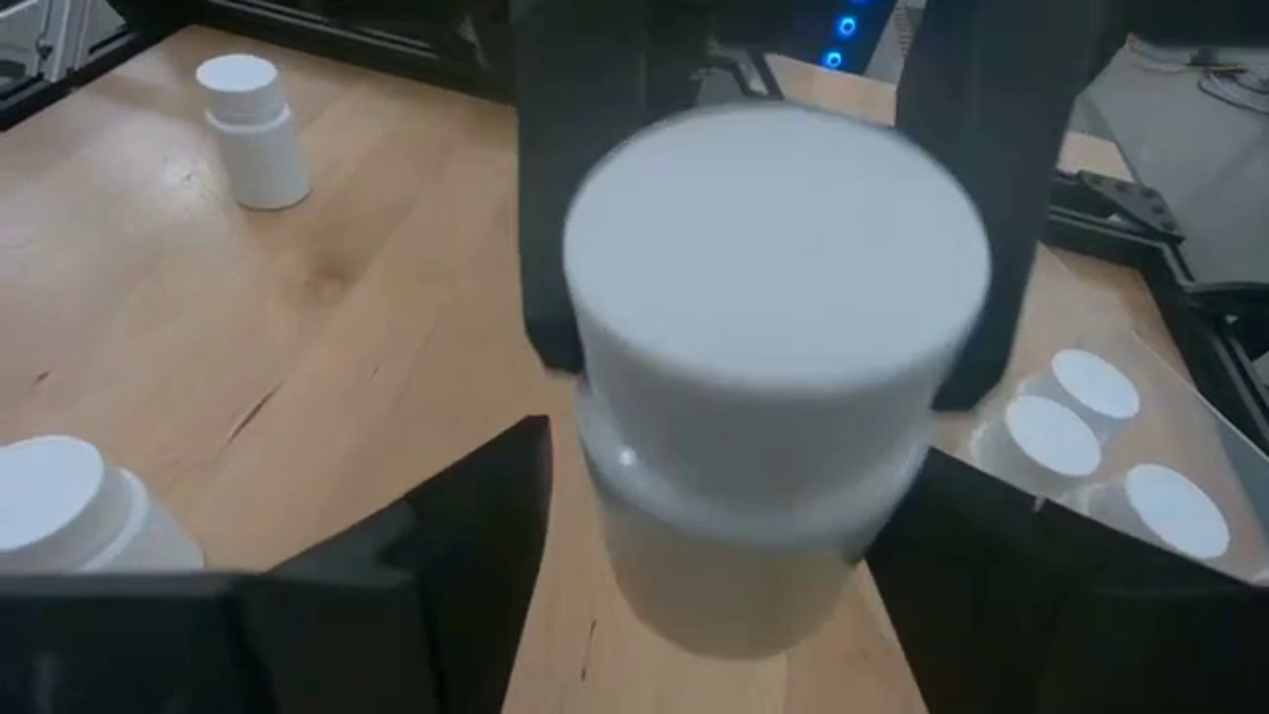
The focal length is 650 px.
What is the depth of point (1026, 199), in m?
0.070
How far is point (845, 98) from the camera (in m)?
0.538
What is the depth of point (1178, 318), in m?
0.411
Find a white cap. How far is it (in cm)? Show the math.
Location: (240, 82)
Endpoints: (207, 99), (277, 78)
Size in pixels = √((277 - 207)² + (99 - 78)²) = 73 px
True size ≈ 3.4 cm
Depth = focal length · true size / size in pixels = 650 · 3.4 / 73 = 30.3 cm
